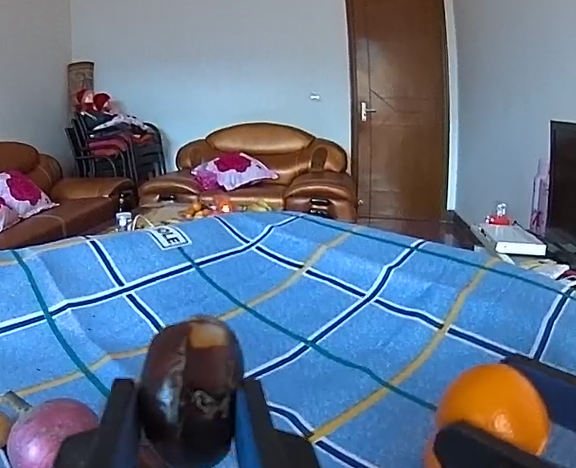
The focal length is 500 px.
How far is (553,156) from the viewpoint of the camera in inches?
68.23

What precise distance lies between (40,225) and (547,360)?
2635 millimetres

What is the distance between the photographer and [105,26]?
161.12 inches

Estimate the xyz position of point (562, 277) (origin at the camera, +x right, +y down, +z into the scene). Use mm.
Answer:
(980, 129, 1536)

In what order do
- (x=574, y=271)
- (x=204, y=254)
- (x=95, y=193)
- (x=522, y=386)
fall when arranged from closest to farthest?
1. (x=522, y=386)
2. (x=204, y=254)
3. (x=574, y=271)
4. (x=95, y=193)

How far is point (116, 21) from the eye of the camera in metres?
4.072

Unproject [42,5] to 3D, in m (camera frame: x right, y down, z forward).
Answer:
(-2.051, -2.096, 3.628)

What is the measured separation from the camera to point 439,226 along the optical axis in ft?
13.575

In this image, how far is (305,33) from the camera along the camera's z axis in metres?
4.017

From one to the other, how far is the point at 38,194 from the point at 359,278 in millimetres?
2843

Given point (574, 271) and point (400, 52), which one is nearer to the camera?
point (574, 271)

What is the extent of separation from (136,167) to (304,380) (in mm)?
3758

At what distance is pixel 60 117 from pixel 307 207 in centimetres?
243.1

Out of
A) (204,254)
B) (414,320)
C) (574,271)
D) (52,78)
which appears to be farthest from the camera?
(52,78)

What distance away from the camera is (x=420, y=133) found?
418.9cm

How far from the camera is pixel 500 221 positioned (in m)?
2.073

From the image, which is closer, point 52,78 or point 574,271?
point 574,271

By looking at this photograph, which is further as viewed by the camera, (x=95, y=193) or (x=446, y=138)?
(x=446, y=138)

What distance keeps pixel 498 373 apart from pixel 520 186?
3062 mm

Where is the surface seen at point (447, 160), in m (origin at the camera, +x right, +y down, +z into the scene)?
(1.447, -0.656, 4.220)

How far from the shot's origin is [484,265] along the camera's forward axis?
0.411 m

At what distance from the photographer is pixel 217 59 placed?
409.8cm

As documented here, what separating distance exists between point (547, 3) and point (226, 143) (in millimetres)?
2596
